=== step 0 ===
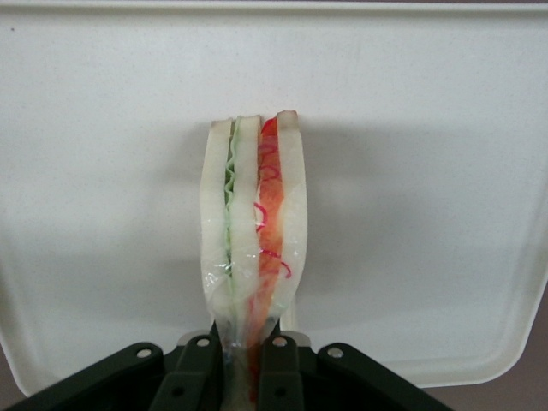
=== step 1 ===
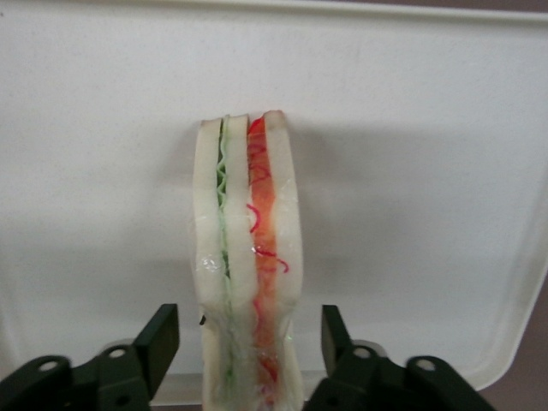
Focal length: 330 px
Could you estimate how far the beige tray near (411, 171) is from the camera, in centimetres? 20.4
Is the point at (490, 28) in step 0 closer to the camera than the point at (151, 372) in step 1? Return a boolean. False
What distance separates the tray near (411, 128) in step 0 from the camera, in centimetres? 19.8
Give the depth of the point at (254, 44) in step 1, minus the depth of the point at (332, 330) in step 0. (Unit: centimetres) -7.8
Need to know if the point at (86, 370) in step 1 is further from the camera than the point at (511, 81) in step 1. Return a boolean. False
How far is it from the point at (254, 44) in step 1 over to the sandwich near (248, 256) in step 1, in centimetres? 11.2
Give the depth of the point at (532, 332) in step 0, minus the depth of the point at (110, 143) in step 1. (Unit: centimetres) 8.0
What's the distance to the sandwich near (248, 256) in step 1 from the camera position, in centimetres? 13.4
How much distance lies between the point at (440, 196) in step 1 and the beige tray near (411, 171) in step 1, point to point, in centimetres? 2.7
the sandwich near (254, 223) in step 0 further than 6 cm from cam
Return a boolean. True
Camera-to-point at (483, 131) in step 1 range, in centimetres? 19.8
